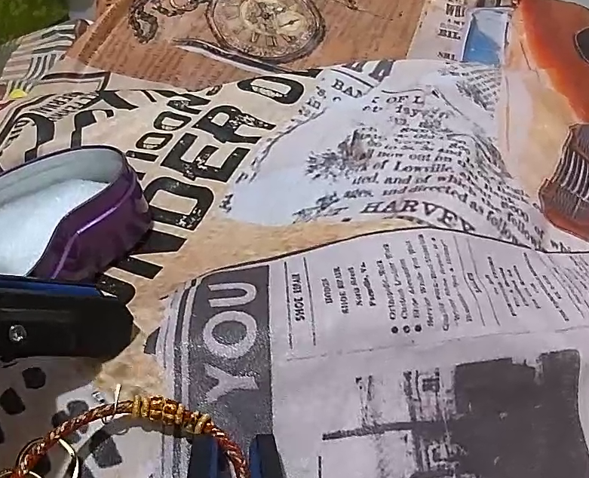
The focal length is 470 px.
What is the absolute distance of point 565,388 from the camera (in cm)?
14.0

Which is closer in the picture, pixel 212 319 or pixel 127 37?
pixel 212 319

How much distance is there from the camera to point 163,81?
446mm

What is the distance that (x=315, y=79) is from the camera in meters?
0.302

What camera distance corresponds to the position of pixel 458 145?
0.235m

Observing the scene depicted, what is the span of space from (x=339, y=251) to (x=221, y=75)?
0.343 meters

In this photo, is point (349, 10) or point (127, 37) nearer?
point (127, 37)

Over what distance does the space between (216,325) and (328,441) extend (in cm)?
4.8

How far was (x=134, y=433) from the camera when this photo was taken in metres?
0.115

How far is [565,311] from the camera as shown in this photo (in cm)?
15.9

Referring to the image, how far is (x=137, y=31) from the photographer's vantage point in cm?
46.7

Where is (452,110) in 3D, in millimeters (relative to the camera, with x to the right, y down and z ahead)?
(105, -88, 289)

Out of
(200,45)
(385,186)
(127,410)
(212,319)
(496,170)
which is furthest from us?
(200,45)

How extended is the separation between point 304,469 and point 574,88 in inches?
19.21

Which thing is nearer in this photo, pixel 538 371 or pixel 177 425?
pixel 177 425

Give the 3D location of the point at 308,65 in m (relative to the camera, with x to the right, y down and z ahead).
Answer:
(0.020, -0.187, 0.477)

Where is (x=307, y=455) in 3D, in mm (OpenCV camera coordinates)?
(5, 59, 118)

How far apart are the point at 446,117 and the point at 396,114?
0.031 m

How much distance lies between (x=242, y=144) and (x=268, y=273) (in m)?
0.118

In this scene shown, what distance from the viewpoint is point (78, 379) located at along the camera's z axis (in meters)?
0.123

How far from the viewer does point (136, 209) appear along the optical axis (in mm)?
206

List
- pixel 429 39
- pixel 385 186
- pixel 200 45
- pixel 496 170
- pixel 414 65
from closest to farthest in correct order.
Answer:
1. pixel 385 186
2. pixel 496 170
3. pixel 414 65
4. pixel 200 45
5. pixel 429 39

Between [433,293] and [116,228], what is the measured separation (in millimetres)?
135
